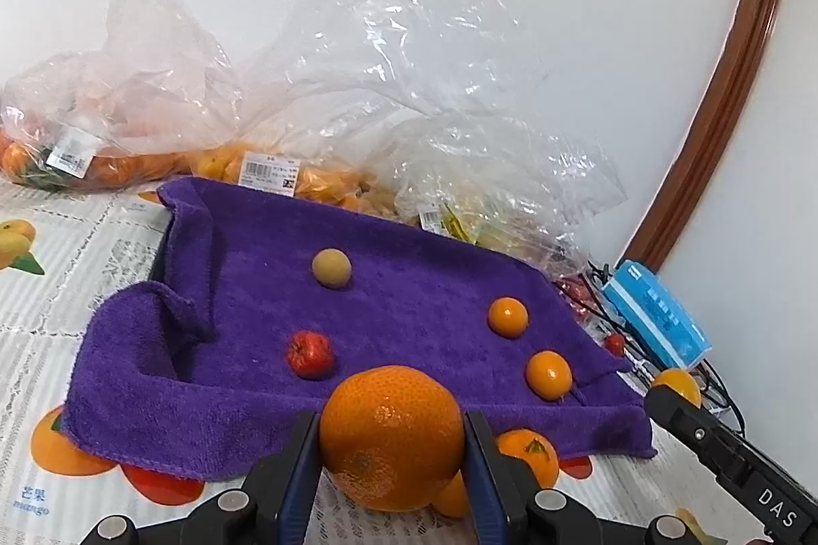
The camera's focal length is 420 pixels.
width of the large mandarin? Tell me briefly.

About 3.9 centimetres, judging by the image.

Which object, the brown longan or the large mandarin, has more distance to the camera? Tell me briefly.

The brown longan, it's more distant.

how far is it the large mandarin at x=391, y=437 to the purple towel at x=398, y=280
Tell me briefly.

Estimated: 25.1 centimetres.

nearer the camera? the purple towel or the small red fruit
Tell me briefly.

The small red fruit, it seems.

